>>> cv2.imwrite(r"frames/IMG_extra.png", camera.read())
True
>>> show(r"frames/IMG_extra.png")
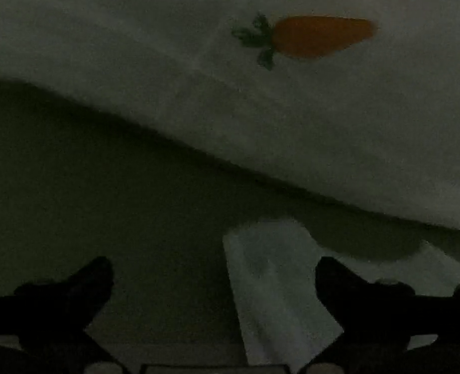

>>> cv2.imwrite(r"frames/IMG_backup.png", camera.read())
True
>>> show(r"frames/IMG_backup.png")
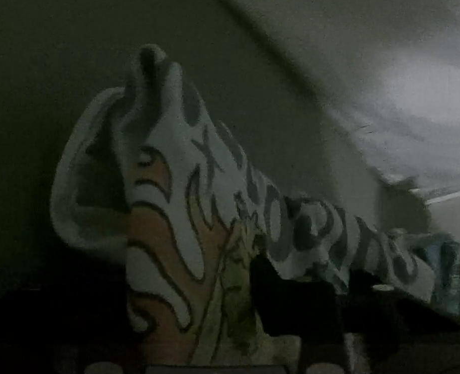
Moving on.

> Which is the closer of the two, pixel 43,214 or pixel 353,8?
pixel 43,214
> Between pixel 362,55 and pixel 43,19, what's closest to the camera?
pixel 43,19
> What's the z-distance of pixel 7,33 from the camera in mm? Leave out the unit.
169
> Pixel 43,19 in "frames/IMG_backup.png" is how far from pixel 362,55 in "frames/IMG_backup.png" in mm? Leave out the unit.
400
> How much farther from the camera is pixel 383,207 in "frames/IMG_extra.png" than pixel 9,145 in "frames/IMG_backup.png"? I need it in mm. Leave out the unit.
155
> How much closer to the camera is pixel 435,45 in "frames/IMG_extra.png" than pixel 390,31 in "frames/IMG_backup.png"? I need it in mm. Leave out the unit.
244
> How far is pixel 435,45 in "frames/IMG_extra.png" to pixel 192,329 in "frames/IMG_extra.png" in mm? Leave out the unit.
213
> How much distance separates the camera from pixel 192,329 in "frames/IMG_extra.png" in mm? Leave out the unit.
219
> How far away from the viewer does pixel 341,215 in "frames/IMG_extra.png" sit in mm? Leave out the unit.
318
